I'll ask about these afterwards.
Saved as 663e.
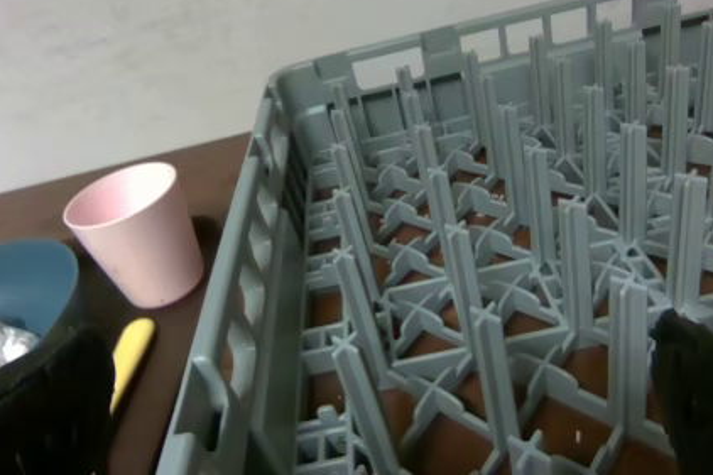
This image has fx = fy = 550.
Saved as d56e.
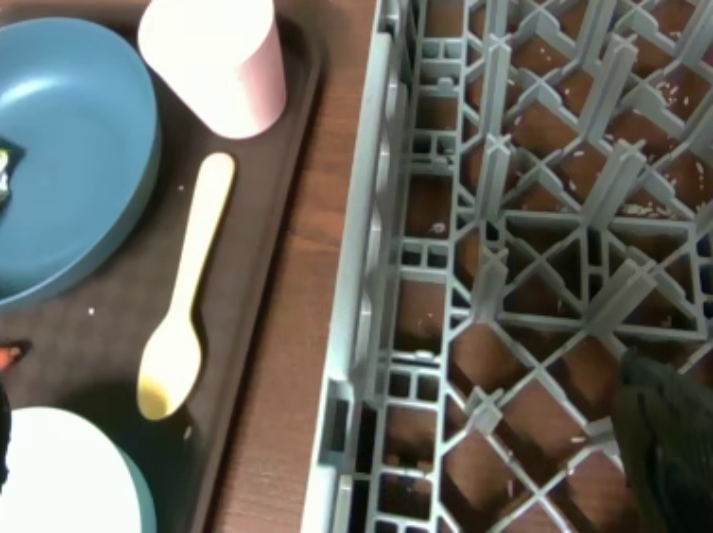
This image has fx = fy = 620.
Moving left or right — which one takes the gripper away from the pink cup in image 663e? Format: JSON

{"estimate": "right"}

